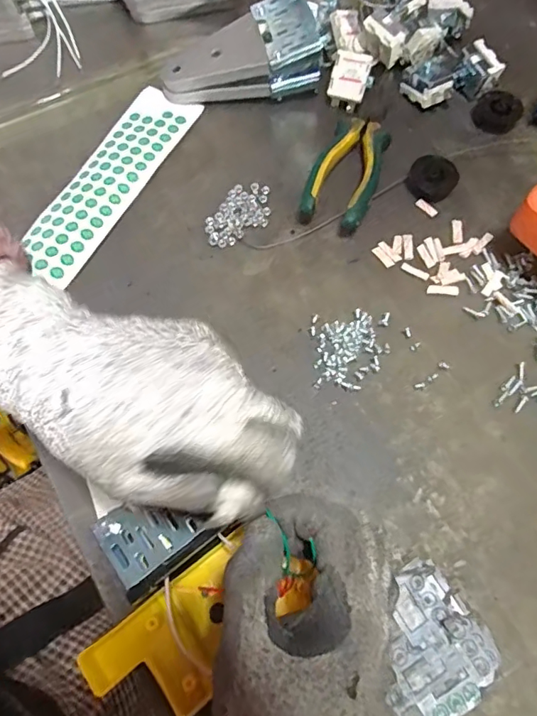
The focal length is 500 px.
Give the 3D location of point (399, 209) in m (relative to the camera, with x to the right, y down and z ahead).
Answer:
(0.106, -0.120, 0.402)

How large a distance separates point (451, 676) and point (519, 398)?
0.177 meters

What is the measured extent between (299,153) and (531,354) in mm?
245

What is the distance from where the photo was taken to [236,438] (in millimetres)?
205

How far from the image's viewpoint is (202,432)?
19.7cm

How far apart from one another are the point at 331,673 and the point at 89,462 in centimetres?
12.9

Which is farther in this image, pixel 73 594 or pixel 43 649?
pixel 73 594

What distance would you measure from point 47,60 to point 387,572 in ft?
1.707

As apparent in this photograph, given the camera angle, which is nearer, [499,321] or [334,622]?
[334,622]

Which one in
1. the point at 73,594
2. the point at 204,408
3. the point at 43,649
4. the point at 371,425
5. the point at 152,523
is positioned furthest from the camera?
the point at 73,594

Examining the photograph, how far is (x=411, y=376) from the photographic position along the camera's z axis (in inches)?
13.66

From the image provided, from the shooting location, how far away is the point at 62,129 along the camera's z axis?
435 mm

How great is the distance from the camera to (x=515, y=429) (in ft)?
1.095

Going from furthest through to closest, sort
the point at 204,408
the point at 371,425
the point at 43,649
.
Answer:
the point at 43,649
the point at 371,425
the point at 204,408

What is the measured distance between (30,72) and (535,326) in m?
0.493

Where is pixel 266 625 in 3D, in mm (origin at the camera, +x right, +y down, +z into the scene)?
(-1, 110, 206)

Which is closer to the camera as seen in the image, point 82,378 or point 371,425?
point 82,378

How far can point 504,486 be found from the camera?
319mm

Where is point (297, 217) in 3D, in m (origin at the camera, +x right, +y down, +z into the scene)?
(0.024, -0.112, 0.398)

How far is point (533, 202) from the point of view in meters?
0.330

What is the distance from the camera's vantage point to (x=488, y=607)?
0.292 m

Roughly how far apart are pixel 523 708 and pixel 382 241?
30.9 cm

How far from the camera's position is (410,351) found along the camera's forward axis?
0.354 meters
